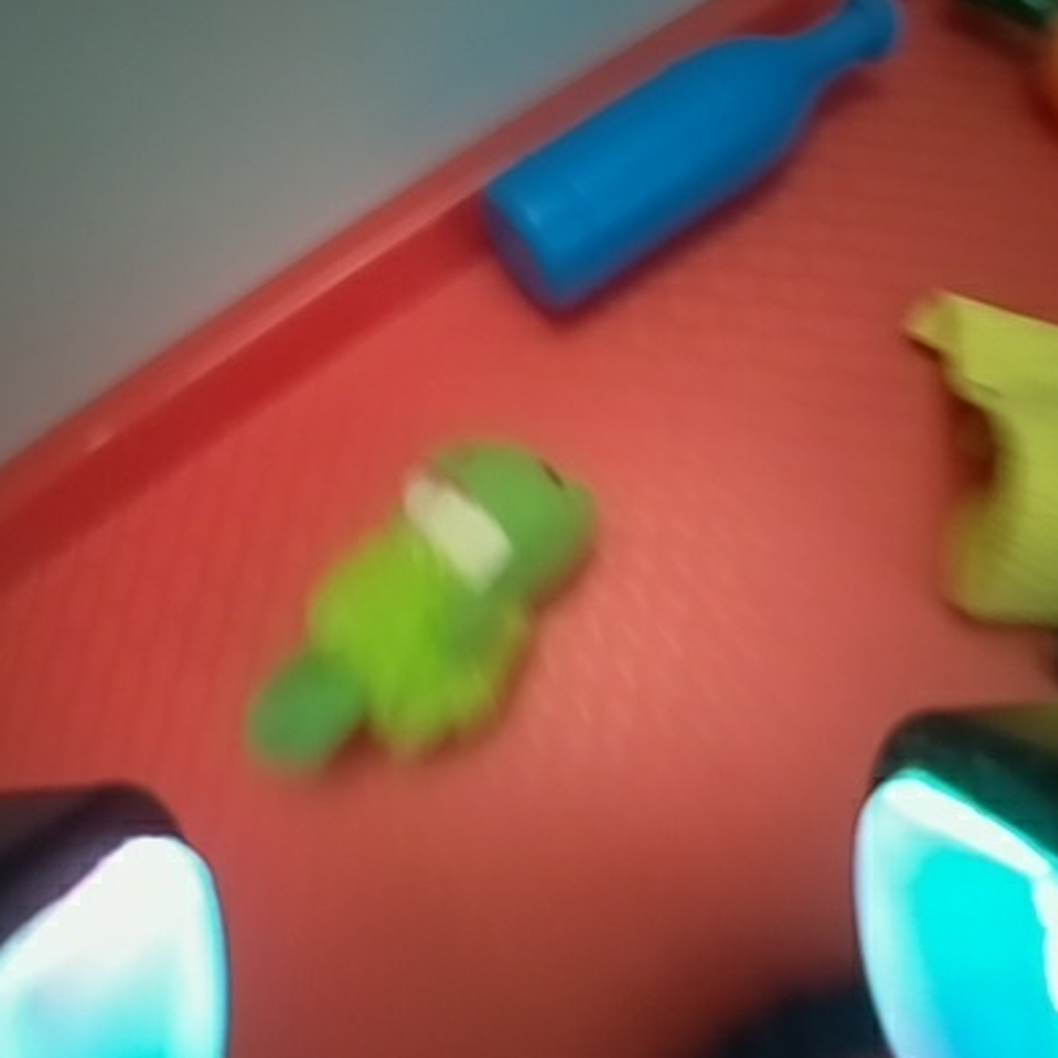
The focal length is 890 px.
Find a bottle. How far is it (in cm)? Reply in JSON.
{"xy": [705, 129], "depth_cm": 18.8}
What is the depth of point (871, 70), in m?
0.215
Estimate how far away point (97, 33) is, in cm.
13.9
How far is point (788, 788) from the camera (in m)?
0.175
